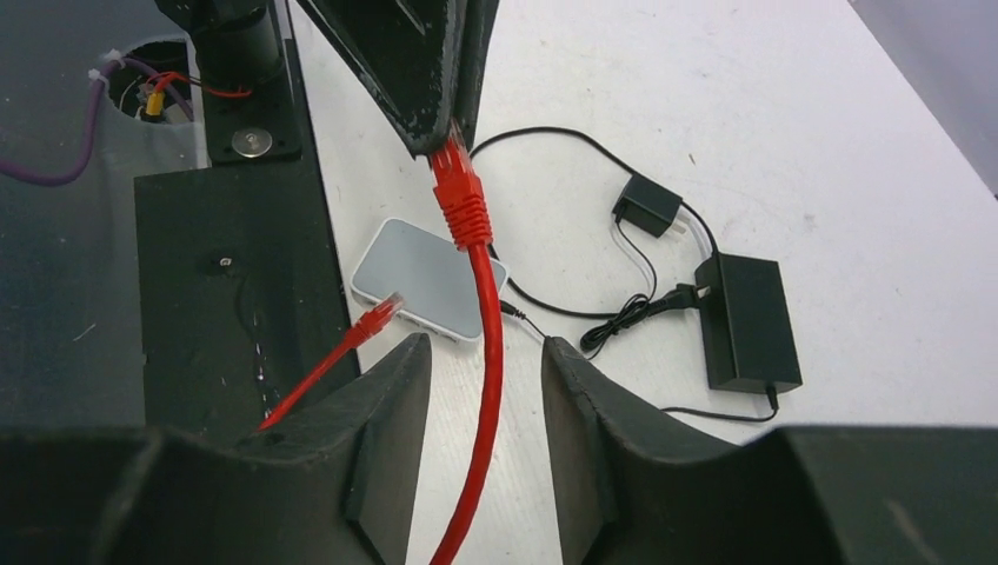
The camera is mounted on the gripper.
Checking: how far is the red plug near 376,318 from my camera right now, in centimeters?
36.0cm

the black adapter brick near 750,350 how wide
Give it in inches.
2.6in

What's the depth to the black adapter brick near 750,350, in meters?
0.381m

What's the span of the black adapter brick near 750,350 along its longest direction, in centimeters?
10.8cm

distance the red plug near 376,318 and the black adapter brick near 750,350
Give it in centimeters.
27.7cm

